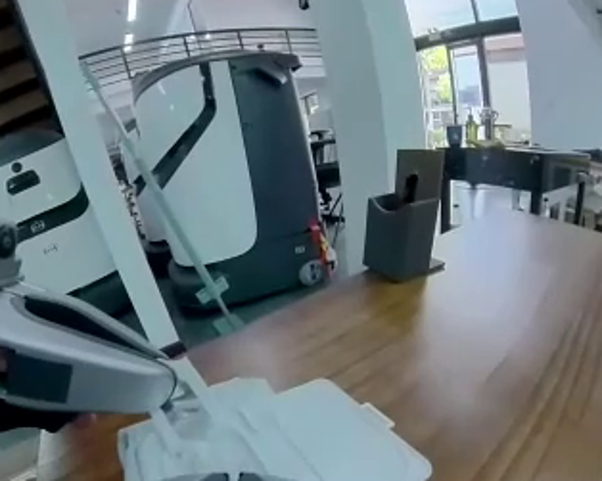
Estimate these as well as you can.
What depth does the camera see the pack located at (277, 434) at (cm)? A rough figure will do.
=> About 12 centimetres from the camera.
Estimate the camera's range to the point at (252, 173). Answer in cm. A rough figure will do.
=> 117 centimetres from the camera.
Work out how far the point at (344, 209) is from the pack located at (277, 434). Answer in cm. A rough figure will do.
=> Looks like 110 centimetres.
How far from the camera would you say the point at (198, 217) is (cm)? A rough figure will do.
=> Roughly 113 centimetres from the viewpoint.
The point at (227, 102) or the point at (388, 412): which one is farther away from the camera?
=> The farther one is the point at (227, 102).
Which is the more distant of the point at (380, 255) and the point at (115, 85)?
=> Farther: the point at (115, 85)
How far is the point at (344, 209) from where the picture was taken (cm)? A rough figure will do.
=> The depth is 118 centimetres.
